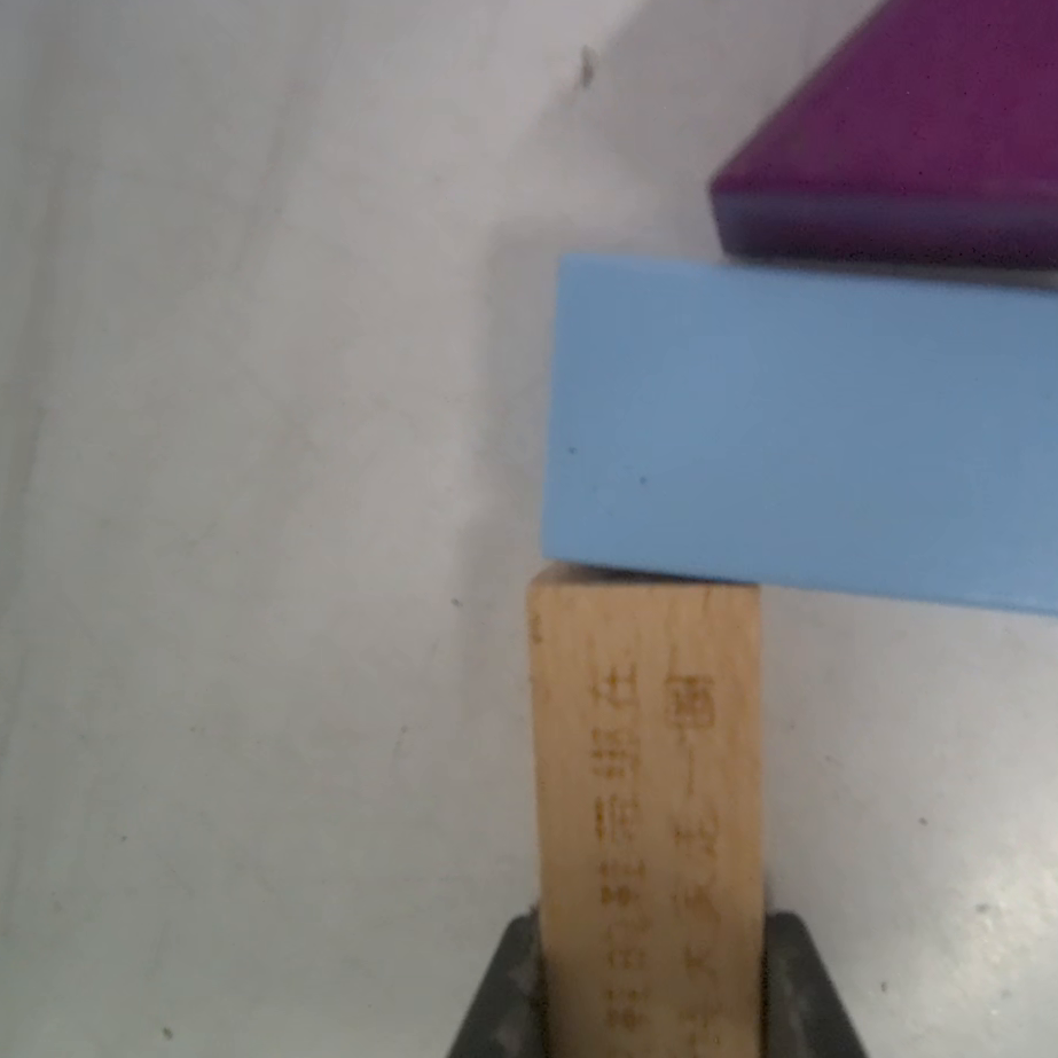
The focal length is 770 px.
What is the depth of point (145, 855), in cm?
10.1
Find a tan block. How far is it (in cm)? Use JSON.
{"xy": [645, 750], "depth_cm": 7.6}
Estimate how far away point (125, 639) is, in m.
0.097
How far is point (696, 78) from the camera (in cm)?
7.9
